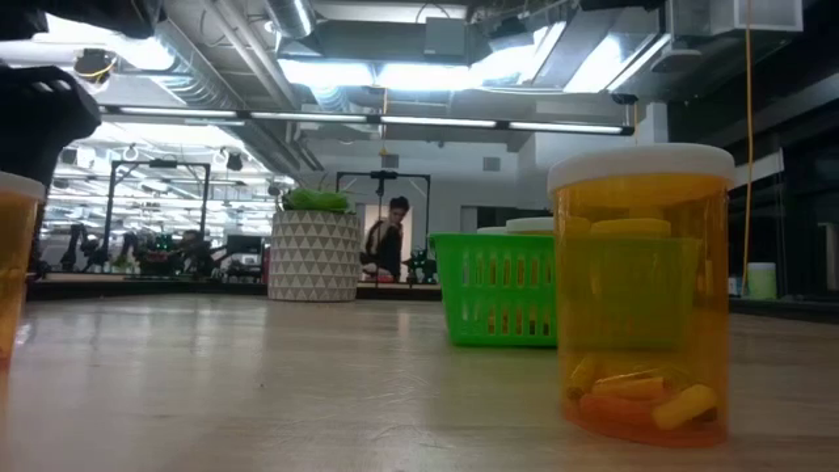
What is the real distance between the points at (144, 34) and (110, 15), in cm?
1.4
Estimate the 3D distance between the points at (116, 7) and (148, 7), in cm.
1.2
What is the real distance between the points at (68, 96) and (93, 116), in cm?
1.8
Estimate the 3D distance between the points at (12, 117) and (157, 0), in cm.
8.8
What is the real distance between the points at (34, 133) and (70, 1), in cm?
6.4
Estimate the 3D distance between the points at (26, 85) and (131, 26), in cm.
7.4
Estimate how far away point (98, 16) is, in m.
0.191
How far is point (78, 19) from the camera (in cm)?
19.3
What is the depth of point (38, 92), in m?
0.226
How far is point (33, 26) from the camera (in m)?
0.190
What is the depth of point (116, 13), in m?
0.189
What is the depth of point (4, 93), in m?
0.202
